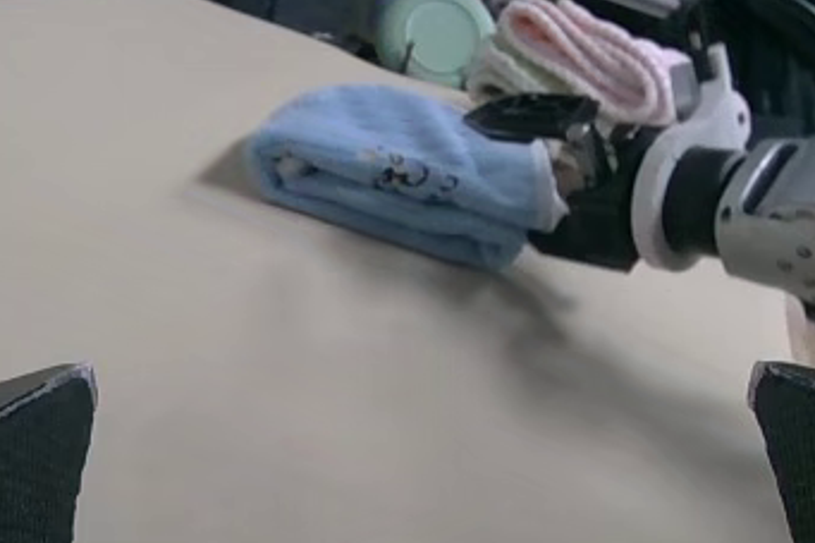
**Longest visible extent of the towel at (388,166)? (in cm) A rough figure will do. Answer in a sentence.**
Physically, the towel at (388,166) is about 15 centimetres in length.

